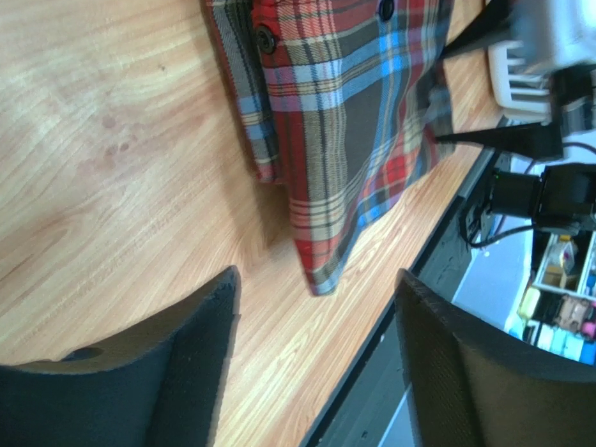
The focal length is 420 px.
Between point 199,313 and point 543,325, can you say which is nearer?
point 199,313

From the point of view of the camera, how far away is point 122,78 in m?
0.169

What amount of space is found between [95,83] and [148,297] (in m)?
0.096

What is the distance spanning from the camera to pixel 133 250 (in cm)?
18.6

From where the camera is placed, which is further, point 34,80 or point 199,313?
point 34,80

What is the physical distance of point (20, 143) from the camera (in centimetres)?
14.6

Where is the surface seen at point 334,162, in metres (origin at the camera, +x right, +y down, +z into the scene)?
(0.018, -0.029, 0.199)

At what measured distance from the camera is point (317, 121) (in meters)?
0.185

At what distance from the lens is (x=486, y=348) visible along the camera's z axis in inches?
3.03

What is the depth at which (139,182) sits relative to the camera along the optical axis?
0.183m

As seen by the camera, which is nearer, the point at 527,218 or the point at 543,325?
the point at 527,218

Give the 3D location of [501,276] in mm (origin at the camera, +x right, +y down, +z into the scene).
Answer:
(395, 102, 781)

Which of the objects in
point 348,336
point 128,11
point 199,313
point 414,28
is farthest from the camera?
point 348,336

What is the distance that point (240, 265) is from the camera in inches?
9.46

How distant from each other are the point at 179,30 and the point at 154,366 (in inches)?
6.22

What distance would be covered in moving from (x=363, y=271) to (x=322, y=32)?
225 millimetres

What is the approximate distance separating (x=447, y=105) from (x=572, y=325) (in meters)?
4.171

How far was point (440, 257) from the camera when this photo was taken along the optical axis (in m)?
0.492

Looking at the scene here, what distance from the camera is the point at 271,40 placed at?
0.176m

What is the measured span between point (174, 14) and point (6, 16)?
0.064 metres

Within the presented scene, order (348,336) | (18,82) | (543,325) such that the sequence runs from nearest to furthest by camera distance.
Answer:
(18,82), (348,336), (543,325)

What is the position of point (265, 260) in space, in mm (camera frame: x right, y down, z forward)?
(-20, 23, 255)

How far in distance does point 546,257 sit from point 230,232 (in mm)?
4895
